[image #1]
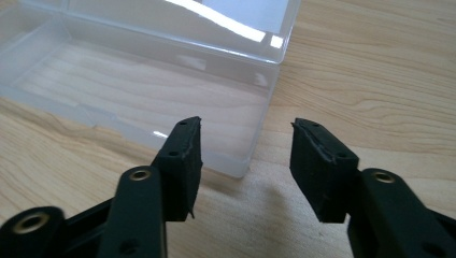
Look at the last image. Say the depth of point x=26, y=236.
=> 1.9 in.
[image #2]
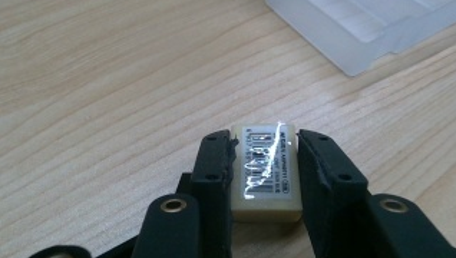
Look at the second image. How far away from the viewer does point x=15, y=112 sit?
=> 5.4 in.
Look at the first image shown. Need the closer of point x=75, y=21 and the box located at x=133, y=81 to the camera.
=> The box located at x=133, y=81.
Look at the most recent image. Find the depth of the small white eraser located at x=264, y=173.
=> 3.5 in.
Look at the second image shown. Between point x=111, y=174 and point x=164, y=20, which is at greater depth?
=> Point x=164, y=20.
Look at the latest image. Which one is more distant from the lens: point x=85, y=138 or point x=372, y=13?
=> Point x=372, y=13.
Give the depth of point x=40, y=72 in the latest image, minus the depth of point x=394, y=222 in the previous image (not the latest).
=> 4.0 in.
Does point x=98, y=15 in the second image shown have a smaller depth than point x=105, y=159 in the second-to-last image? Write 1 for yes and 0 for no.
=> 0
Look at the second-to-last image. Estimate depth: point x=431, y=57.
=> 7.2 in.
